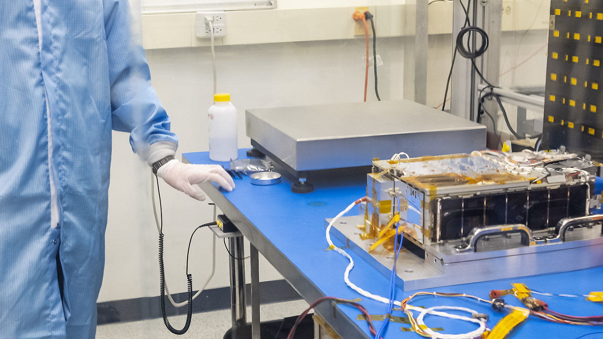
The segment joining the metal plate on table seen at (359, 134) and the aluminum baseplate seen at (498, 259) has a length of 51 centimetres.
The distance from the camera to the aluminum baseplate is 143 centimetres.
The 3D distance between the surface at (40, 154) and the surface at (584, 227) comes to 84 centimetres.
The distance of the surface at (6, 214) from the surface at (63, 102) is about 20 centimetres.
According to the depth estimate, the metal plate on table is 187 centimetres from the camera.
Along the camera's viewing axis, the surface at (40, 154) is 162 centimetres out.
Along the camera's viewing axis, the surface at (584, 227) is 147 centimetres out.
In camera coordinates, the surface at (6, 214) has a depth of 161 centimetres.
